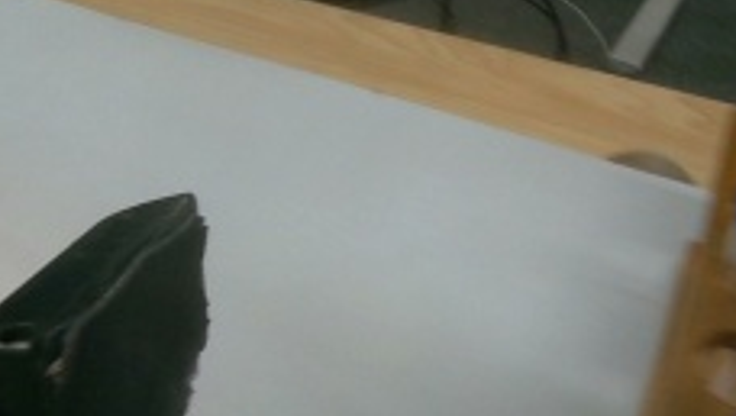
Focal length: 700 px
(1) Judging from the image, how far is the point at (20, 172) from the point at (534, 311) (cm)? Tell me briefly.
Solution: My estimate is 27.5 centimetres.
(2) Tell which is farther away: the point at (556, 40) or the point at (179, 146). Tell me briefly.
Solution: The more distant is the point at (556, 40).
(3) In the actual world, the point at (637, 353) is how far from the point at (179, 146) (cm)? Tell me briefly.
Solution: Somewhere around 25.2 centimetres.
(4) From this vantage point, how far off is the point at (637, 353) (cm)? Tell me briefly.
Solution: Approximately 26.6 centimetres.
(5) Looking at this photo, is the point at (20, 172) or the point at (618, 72) farther from where the picture was taken? Tell me briefly.
Solution: My answer is the point at (618, 72).
(6) How much is the distance from the point at (572, 340) to the point at (556, 40) (cm)? Tell me briefly.
Solution: Best guess: 134.3 centimetres.
(7) From the viewpoint of this shot, is the point at (534, 311) under 20 centimetres away?
Solution: No.
